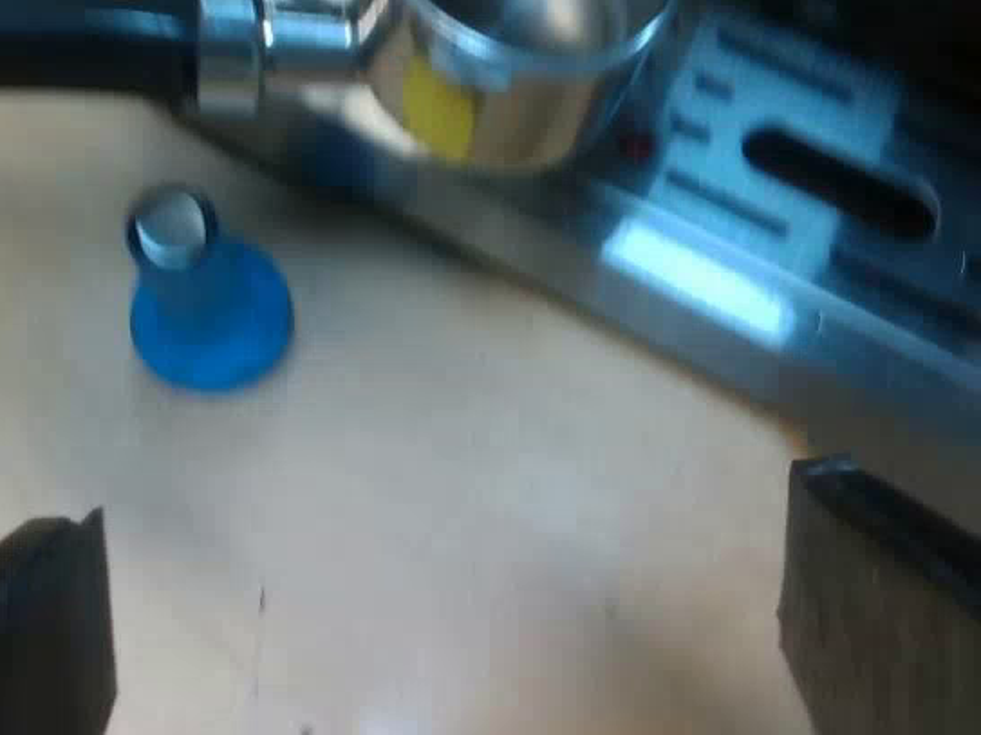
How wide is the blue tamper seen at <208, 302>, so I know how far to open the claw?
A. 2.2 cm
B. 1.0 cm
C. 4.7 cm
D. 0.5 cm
C
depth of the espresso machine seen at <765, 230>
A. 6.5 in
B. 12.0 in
B
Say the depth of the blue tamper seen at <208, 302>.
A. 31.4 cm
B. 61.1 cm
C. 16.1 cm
A
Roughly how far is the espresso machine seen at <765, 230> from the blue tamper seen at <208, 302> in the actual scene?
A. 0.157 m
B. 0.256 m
A
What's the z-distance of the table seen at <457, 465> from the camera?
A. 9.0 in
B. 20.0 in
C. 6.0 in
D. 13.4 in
D
